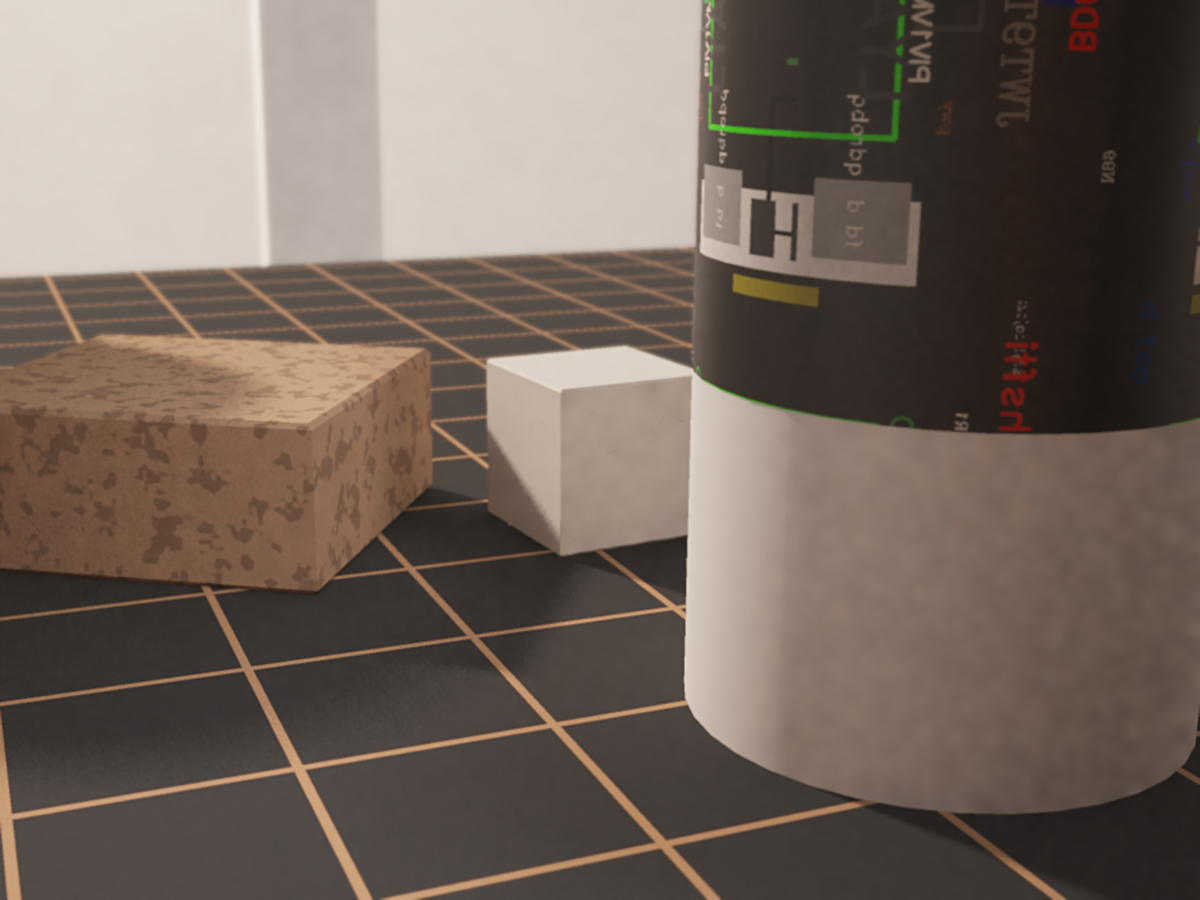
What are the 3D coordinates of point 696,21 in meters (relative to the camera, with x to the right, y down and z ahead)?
(0.187, -0.830, 2.974)

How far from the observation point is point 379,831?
0.500 feet

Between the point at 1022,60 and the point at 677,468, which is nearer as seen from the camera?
the point at 1022,60

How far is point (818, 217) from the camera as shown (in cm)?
14.9

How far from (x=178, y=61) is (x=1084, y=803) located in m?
2.937

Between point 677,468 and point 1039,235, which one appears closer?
point 1039,235

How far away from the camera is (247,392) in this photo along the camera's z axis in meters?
0.230

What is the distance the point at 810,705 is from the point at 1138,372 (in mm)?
47

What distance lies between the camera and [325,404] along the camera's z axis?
22.3 centimetres

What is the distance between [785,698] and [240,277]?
15.30 inches

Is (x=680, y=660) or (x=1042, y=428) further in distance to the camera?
(x=680, y=660)

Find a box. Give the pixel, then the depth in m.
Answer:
(209, 459), 0.215 m

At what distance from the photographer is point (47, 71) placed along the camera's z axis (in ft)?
9.327

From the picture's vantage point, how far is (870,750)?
158 millimetres

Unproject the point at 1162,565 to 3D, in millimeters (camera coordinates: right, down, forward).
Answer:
(57, 12, 155)

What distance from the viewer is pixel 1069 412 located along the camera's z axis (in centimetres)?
14.7

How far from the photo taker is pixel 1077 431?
0.147m

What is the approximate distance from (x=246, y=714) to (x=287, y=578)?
41mm
